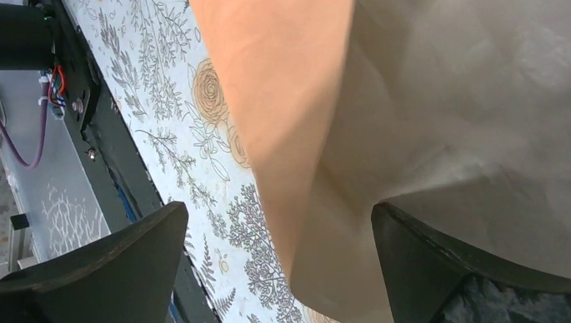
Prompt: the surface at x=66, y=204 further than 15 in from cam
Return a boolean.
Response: true

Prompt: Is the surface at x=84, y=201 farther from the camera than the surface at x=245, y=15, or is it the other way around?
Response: Probably the surface at x=84, y=201.

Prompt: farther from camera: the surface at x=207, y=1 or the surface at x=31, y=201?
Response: It would be the surface at x=31, y=201.

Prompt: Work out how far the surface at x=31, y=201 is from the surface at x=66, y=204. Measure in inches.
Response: It's about 8.8 in.

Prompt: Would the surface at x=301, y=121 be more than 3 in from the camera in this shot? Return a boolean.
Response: true

